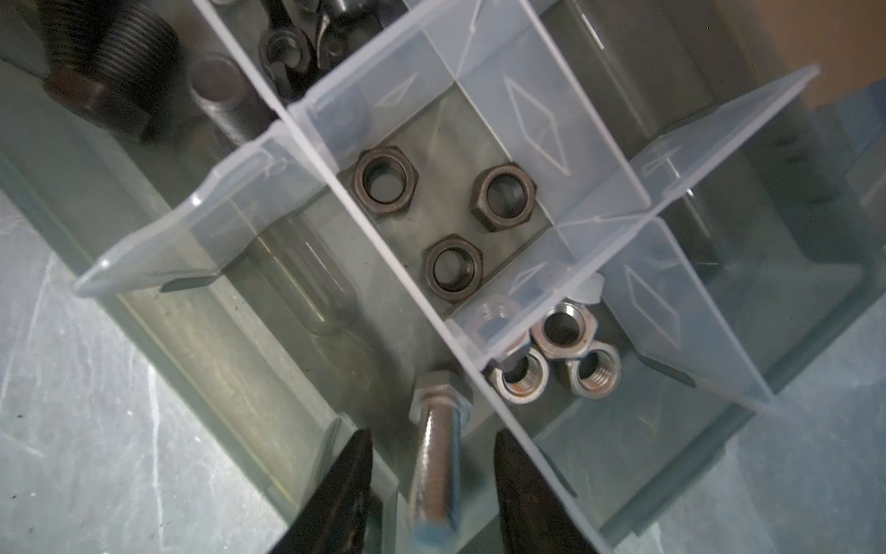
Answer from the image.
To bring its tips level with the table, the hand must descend 4.4 centimeters.
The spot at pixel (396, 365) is 0.0 centimeters above the table.
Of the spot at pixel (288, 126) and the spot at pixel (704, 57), the spot at pixel (704, 57) is lower.
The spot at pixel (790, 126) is 4.2 centimeters above the table.
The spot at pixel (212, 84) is 4.0 centimeters above the table.
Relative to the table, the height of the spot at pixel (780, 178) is 3.3 centimeters.
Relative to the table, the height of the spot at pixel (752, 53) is 4.3 centimeters.
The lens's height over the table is 13.4 centimeters.
